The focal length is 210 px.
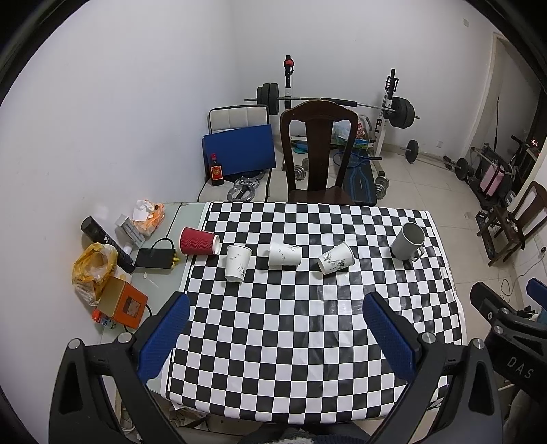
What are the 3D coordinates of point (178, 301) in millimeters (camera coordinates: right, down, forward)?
(-52, 38, 102)

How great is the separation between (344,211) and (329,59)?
1794 mm

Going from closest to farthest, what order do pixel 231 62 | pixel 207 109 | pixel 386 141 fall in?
pixel 207 109
pixel 231 62
pixel 386 141

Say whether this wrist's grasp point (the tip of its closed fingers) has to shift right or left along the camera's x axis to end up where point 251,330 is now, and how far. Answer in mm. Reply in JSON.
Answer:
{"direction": "left", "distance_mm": 59}

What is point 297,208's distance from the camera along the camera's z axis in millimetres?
729

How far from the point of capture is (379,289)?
1.753 feet

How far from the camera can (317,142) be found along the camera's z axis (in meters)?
1.04

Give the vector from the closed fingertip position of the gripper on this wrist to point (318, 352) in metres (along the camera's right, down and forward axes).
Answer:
(0.106, 0.263, 0.317)

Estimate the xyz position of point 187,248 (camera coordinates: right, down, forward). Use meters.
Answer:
(-0.261, 0.053, 0.589)

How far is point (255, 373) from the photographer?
0.42 metres

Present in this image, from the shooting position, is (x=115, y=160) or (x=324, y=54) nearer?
(x=115, y=160)

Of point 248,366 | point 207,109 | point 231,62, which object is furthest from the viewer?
point 231,62

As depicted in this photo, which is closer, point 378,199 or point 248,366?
point 248,366

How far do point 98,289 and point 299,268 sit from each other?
0.59 meters

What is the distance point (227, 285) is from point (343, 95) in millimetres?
2159

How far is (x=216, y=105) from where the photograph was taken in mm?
1292

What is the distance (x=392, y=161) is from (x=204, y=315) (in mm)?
2499

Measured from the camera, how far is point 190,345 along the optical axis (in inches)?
18.28

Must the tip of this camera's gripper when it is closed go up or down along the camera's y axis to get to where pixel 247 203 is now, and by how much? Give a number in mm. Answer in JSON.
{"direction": "up", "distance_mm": 136}

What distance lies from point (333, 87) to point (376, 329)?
229.7 centimetres

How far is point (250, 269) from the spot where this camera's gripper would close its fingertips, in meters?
0.48

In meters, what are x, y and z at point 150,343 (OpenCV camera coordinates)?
(-0.053, 0.048, 0.070)

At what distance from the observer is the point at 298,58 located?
1524 mm

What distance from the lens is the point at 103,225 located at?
518 mm

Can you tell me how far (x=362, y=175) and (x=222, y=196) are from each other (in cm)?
124.6

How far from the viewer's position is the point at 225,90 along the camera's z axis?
1412 mm
